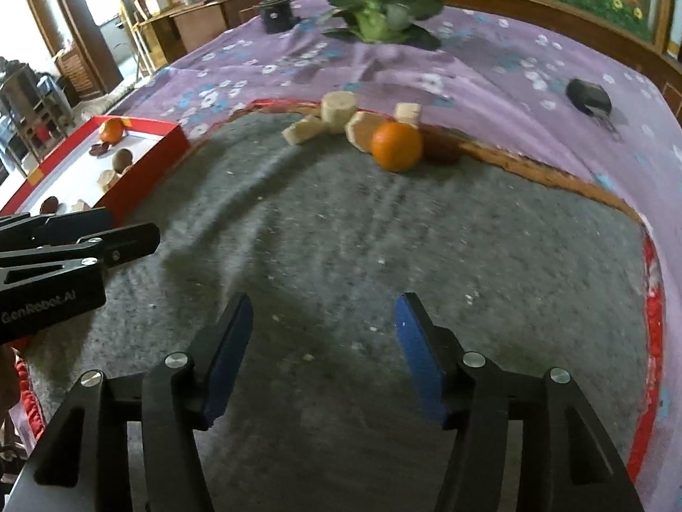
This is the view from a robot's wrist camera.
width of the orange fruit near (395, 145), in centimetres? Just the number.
3
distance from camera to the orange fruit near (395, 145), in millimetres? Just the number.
188
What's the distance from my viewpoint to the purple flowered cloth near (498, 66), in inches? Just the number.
12
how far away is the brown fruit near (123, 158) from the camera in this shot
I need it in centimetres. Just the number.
25
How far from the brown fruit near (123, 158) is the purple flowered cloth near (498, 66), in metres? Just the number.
0.44
